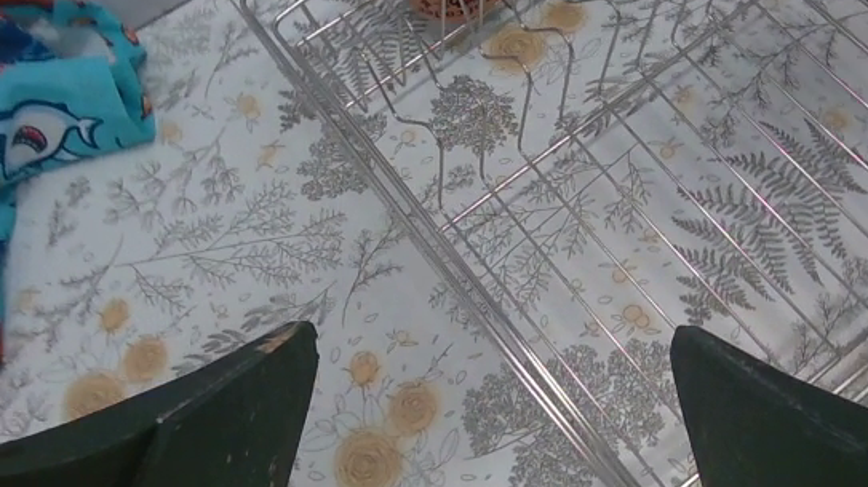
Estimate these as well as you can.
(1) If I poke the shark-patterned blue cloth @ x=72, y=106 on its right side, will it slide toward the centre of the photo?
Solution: no
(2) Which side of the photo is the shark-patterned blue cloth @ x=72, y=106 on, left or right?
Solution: left
